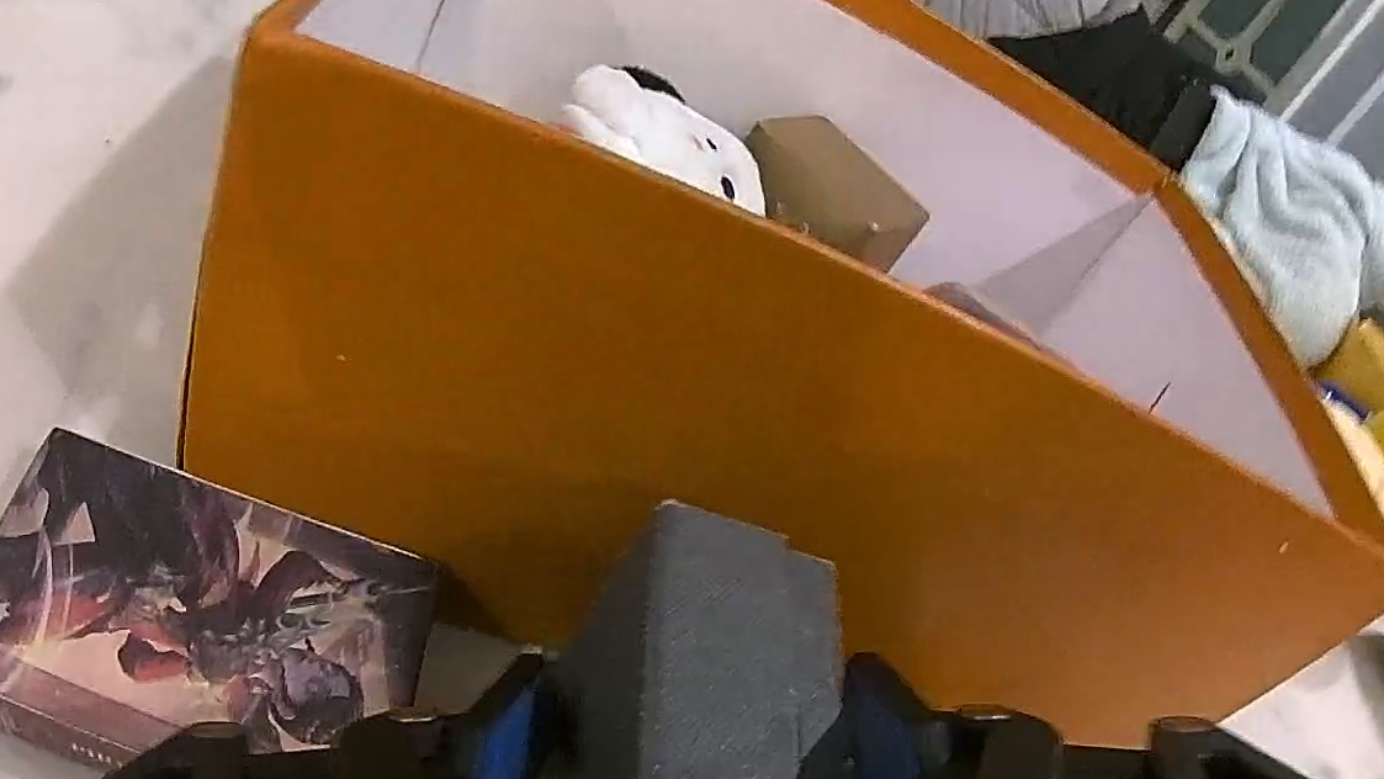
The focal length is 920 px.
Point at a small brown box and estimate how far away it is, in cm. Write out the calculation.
Pixel: (827, 186)
Edge pixels: (753, 129), (903, 253)
Apparent size = sqrt((903 - 753)**2 + (253 - 129)**2) = 195 px
Actual size ~ 6.5 cm
Distance = focal length * actual size / apparent size = 920 * 6.5 / 195 = 30.7 cm
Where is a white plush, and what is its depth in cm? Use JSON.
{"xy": [668, 123], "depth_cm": 23.9}
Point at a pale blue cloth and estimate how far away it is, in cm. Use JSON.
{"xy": [1308, 222], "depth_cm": 67.4}
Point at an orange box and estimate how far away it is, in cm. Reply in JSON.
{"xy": [582, 395], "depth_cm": 14.3}
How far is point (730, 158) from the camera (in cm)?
25.2
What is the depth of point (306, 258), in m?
0.123
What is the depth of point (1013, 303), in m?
0.386
